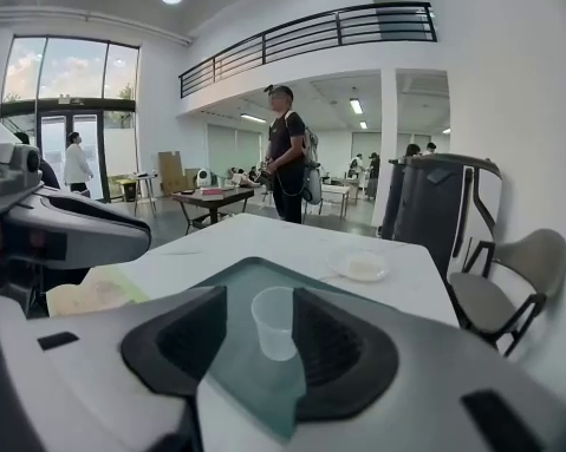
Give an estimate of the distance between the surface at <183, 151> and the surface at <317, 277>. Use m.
about 5.94 metres
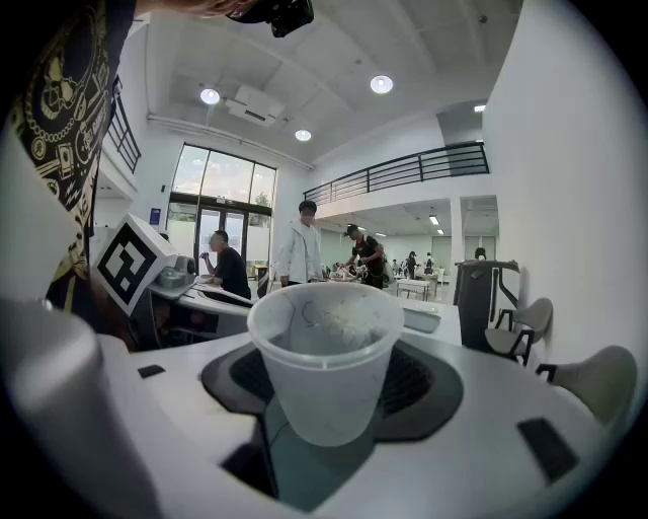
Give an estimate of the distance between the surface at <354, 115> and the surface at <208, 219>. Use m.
about 5.85 metres
